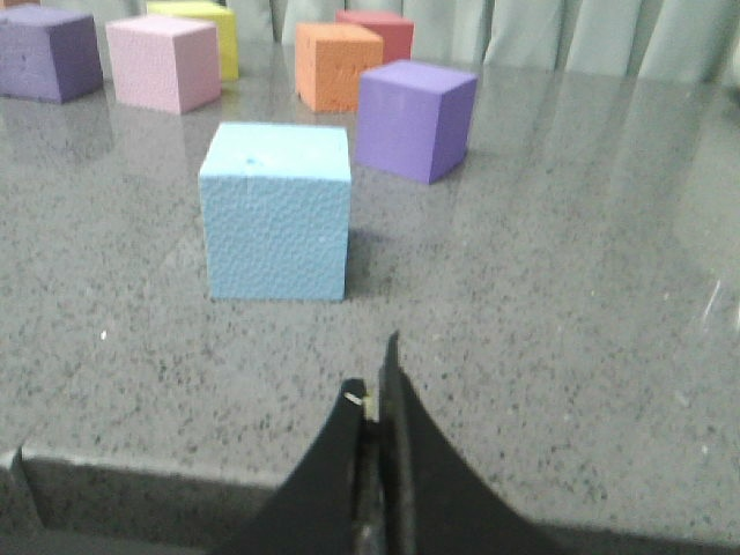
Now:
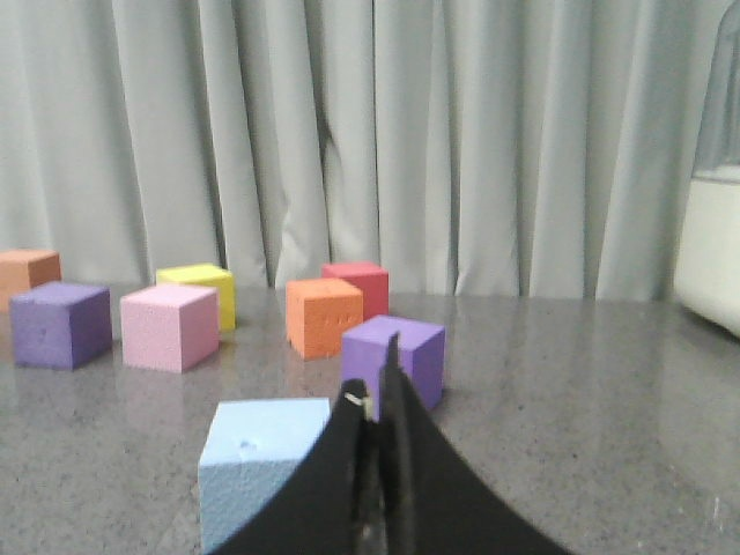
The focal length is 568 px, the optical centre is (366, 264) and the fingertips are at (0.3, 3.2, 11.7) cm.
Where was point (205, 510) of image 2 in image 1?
[208, 226]
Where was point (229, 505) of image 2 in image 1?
[235, 222]
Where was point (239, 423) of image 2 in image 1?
[244, 142]
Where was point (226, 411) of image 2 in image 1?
[228, 130]
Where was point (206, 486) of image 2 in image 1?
[208, 199]
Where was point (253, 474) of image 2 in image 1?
[261, 191]
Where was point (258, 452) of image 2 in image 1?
[266, 169]
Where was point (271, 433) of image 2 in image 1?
[280, 155]
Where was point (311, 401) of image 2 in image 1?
[325, 130]
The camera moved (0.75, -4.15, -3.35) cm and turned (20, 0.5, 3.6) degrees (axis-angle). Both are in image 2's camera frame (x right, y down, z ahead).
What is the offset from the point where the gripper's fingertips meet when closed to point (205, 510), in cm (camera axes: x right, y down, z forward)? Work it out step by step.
Match in image 1: (208, 226)
Lens distortion: small
Corrected for the turn = (208, 226) rotated by (-20, -0.5, -3.6) degrees = (200, 440)
Shift in y = 440 - 510 = -70 px
Pixels from centre = 440 - 264 = 176 px
Depth = (focal length * move down - pixels from centre * move ahead) / shift = (568 * (-4.15) - 176 * (-3.35)) / (-70) = (-2357.2 - (-589.6)) / (-70) = -1767.6 / (-70) = 25.3 cm
Right of the camera = (x - centre x) * depth / focal length = (205 - 366) * 25.3 / 568 = -7.2 cm
Down from the camera = (y - centre y) * depth / focal length = (510 - 264) * 25.3 / 568 = 11.0 cm
From the fingertips = (right, down, depth) - fingertips = (-7.2, 11.0, 25.3) - (0.3, 3.2, 11.7) = (-7.5, 7.8, 13.6) cm
Between the fingers? no
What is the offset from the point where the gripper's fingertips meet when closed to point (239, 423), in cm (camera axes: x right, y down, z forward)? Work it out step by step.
Match in image 1: (244, 142)
Lens distortion: small
Corrected for the turn = (244, 142) rotated by (-20, -0.5, -3.6) degrees = (239, 350)
Shift in y = 350 - 423 = -73 px
Pixels from centre = 350 - 264 = 86 px
Depth = (focal length * move down - pixels from centre * move ahead) / shift = (568 * (-4.15) - 86 * (-3.35)) / (-73) = (-2357.2 - (-288.1)) / (-73) = -2069.1 / (-73) = 28.3 cm
Right of the camera = (x - centre x) * depth / focal length = (239 - 366) * 28.3 / 568 = -6.3 cm
Down from the camera = (y - centre y) * depth / focal length = (423 - 264) * 28.3 / 568 = 7.9 cm
From the fingertips = (right, down, depth) - fingertips = (-6.3, 7.9, 28.3) - (0.3, 3.2, 11.7) = (-6.6, 4.7, 16.6) cm
Between the fingers? no
